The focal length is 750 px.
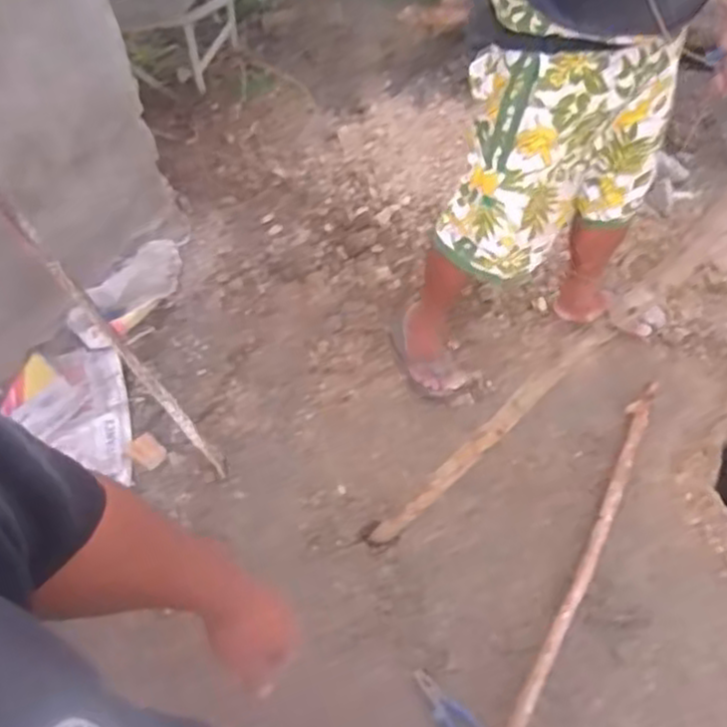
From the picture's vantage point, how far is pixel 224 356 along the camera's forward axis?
78.66 inches

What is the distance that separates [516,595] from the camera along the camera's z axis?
4.797 ft

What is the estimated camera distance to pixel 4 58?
1598 millimetres

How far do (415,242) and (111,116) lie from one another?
0.856 meters

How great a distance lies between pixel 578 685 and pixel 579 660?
0.045m

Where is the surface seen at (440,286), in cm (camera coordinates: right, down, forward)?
(16.2, -16.3, 160.2)

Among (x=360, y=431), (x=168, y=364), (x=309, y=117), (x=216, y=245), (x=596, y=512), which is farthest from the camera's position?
(x=309, y=117)

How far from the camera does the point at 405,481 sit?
170.9cm

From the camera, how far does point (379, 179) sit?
2236 millimetres

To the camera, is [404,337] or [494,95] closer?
[494,95]

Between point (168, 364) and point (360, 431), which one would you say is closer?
point (360, 431)

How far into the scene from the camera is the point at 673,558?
1.463 m

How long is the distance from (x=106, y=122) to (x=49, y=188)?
8.80 inches

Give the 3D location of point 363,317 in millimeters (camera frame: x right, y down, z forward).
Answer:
(0, -121, 1981)

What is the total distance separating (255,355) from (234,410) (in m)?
0.180

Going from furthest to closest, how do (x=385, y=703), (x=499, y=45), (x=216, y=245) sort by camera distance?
(x=216, y=245) → (x=385, y=703) → (x=499, y=45)

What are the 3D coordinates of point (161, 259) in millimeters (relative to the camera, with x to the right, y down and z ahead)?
(-589, -303, 2180)

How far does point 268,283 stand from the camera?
6.881 feet

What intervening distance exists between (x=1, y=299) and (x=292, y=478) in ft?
2.743

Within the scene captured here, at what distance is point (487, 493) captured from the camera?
1605 mm

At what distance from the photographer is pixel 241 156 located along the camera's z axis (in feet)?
7.903

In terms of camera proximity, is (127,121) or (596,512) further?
(127,121)

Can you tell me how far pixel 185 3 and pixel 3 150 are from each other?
3.154 ft
